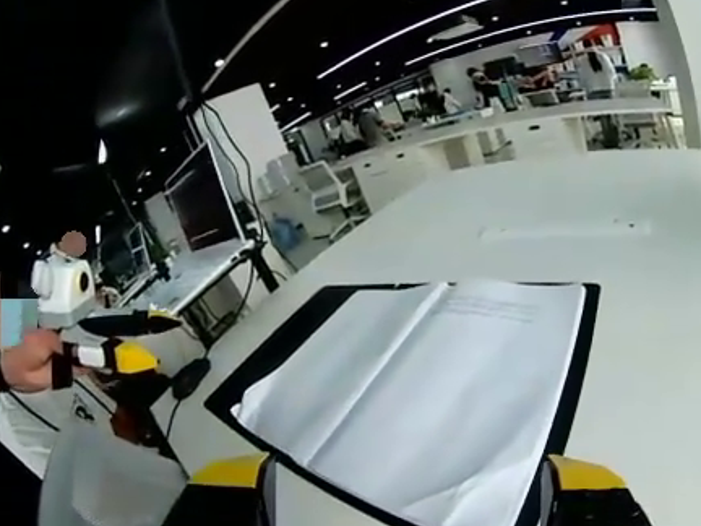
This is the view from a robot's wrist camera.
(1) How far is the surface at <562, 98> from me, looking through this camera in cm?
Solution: 326.7cm
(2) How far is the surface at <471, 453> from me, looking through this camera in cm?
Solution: 20.8cm
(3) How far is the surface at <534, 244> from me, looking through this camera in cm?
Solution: 46.6cm
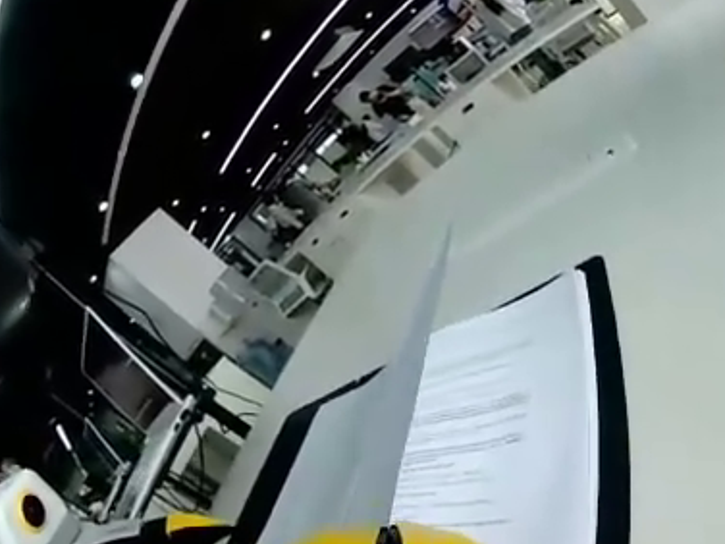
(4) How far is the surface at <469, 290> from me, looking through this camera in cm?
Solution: 41.0cm
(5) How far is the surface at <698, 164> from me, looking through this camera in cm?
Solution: 23.9cm
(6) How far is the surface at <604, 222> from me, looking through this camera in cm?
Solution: 29.9cm
